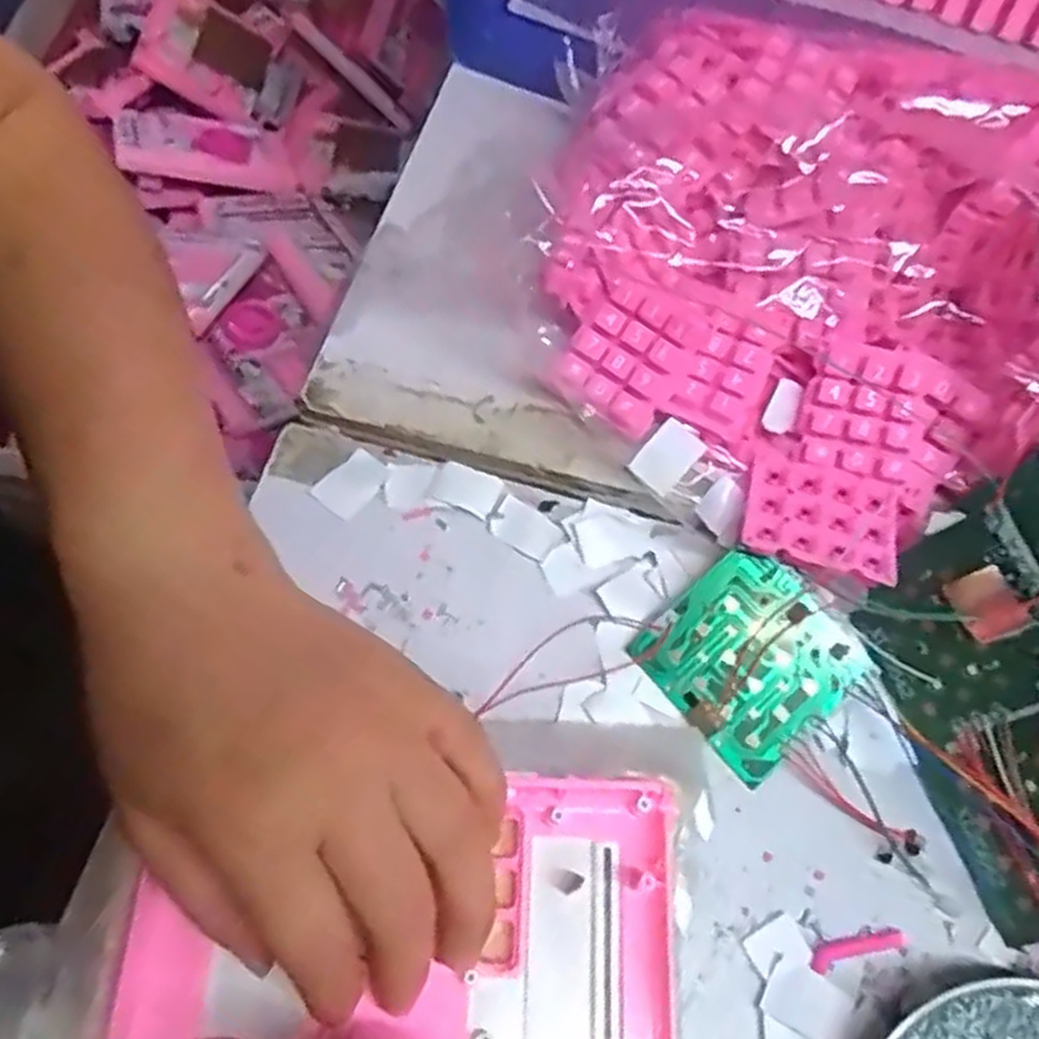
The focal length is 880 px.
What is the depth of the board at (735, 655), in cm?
34.5
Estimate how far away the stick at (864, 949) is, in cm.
31.1
